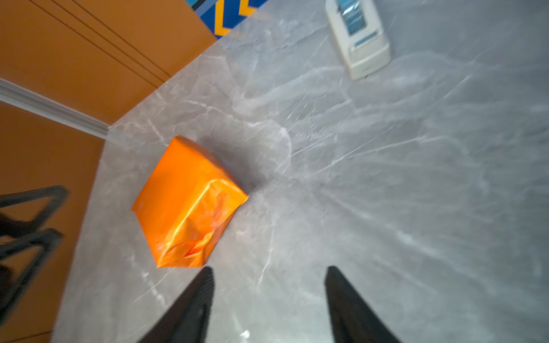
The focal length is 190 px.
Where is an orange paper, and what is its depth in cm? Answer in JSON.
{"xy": [191, 195], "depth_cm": 25.1}
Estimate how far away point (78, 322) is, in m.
0.441
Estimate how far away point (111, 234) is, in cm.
48.3
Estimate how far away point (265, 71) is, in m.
0.373
